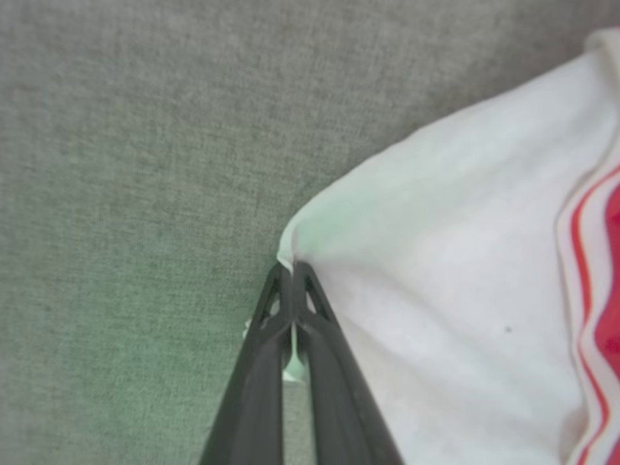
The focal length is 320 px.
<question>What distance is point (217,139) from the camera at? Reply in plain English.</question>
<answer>In this image, the depth of point (217,139) is roughly 0.098 m.</answer>
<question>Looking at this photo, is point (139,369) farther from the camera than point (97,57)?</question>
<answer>Yes.</answer>
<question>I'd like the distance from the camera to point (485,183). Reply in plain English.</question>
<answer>The range from the camera to point (485,183) is 0.112 m.</answer>
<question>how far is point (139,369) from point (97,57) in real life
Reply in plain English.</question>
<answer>A string stretched from point (97,57) to point (139,369) would measure 0.106 m.</answer>
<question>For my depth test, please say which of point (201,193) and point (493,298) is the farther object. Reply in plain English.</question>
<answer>Seen from the camera, of point (201,193) and point (493,298) the further one is point (493,298).</answer>
